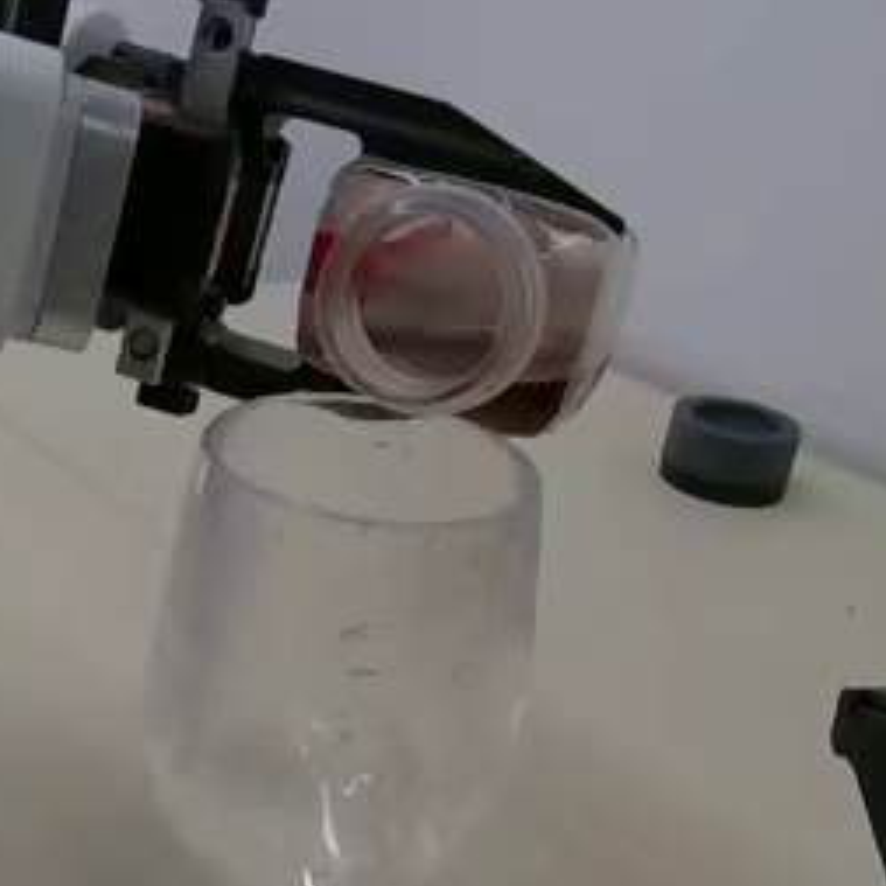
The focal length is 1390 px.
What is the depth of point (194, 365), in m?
0.280
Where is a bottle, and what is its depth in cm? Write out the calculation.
Location: (471, 299)
Endpoints: (309, 264), (614, 340)
Size in pixels = sqrt((614 - 309)^2 + (340 - 264)^2) = 314 px
Physical size ≈ 6.3 cm
Depth = focal length * physical size / size in pixels = 1390 * 6.3 / 314 = 27.9 cm
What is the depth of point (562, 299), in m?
0.264
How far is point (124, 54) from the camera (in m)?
0.287
